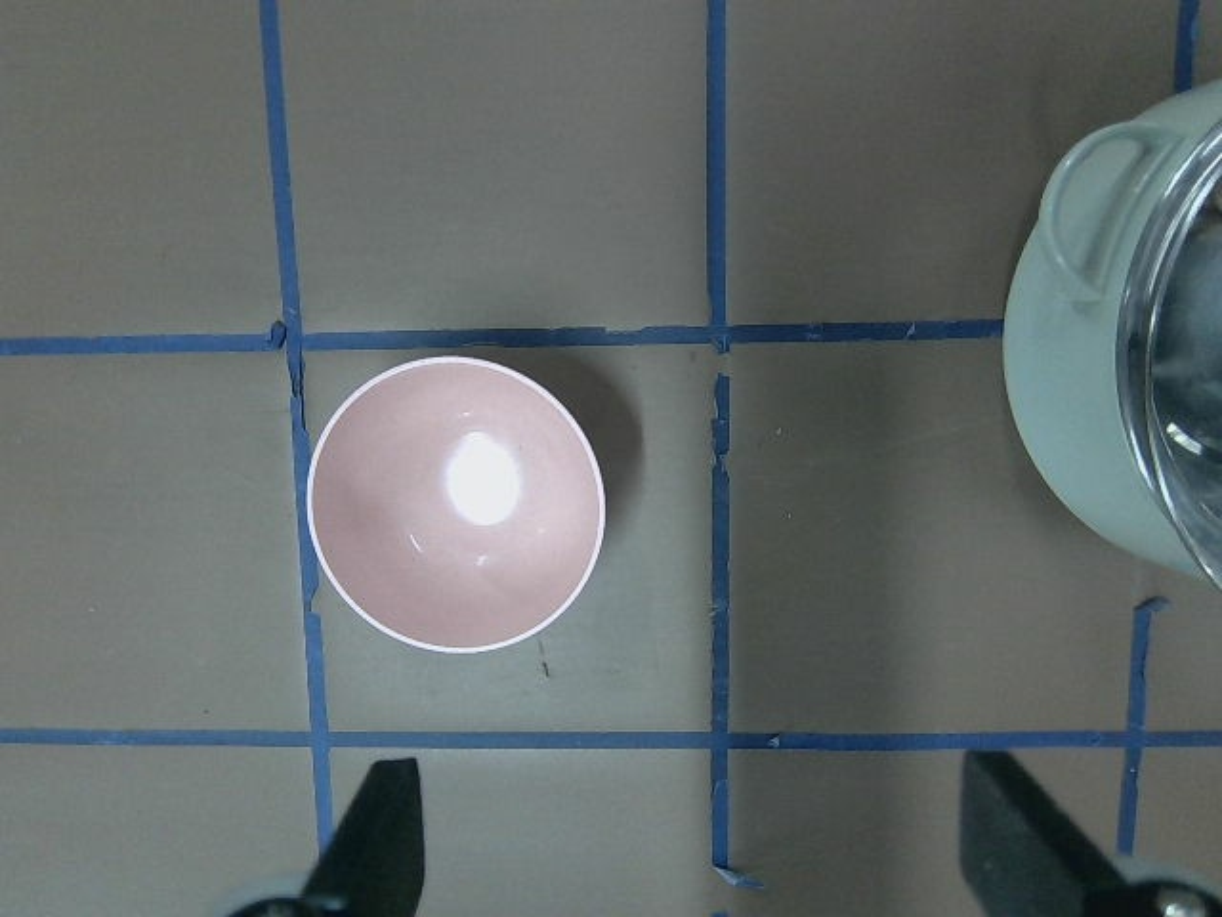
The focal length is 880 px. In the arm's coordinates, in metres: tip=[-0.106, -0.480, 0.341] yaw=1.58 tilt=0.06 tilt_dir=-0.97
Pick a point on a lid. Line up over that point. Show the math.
Lid: pixel (1177, 314)
Going straight down, the gripper lands at: (666, 480)
Gap right in the image ≈ 0.250 m
Gap up in the image ≈ 0.089 m
Image right, in the arm's axes = (cos(yaw), sin(yaw)) = (cos(1.58), sin(1.58)) = (-0.009, 1.000)
Image up, in the arm's axes = (-sin(yaw), cos(yaw)) = (-1.000, -0.009)
Move = gap right * image right + gap up * image up = 0.250 * (-0.009, 1.000) + 0.089 * (-1.000, -0.009) = (-0.091, 0.249) m
Target = tip + move = (-0.106, -0.480) + (-0.091, 0.249) = (-0.197, -0.231) m
Length of the move = sqrt((-0.091)^2 + 0.249^2) = 0.265 m
Lined up to begin with (within 0.02 m)? 0.265 >= 0.02, so no
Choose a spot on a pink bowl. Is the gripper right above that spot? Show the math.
Pink bowl: pixel (455, 501)
Going straight down, the gripper lands at: (666, 480)
Gap right in the image ≈ -0.119 m
Gap up in the image ≈ -0.010 m
Image right, in the arm's axes = (cos(yaw), sin(yaw)) = (cos(1.58), sin(1.58)) = (-0.009, 1.000)
Image up, in the arm's axes = (-sin(yaw), cos(yaw)) = (-1.000, -0.009)
Move = gap right * image right + gap up * image up = -0.119 * (-0.009, 1.000) + (-0.010) * (-1.000, -0.009) = (0.011, -0.119) m
Target = tip + move = (-0.106, -0.480) + (0.011, -0.119) = (-0.095, -0.599) m
Length of the move = sqrt(0.011^2 + (-0.119)^2) = 0.120 m
Lined up (within 0.02 m)? 0.120 >= 0.02, so no
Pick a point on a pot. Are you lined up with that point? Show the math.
Pot: pixel (1114, 316)
Going straight down, the gripper lands at: (666, 480)
Gap right in the image ≈ 0.180 m
Gap up in the image ≈ 0.086 m
Image right, in the arm's axes = (cos(yaw), sin(yaw)) = (cos(1.58), sin(1.58)) = (-0.009, 1.000)
Image up, in the arm's axes = (-sin(yaw), cos(yaw)) = (-1.000, -0.009)
Move = gap right * image right + gap up * image up = 0.180 * (-0.009, 1.000) + 0.086 * (-1.000, -0.009) = (-0.088, 0.179) m
Target = tip + move = (-0.106, -0.480) + (-0.088, 0.179) = (-0.194, -0.301) m
Length of the move = sqrt((-0.088)^2 + 0.179^2) = 0.199 m
Lined up (within 0.02 m)? 0.199 >= 0.02, so no
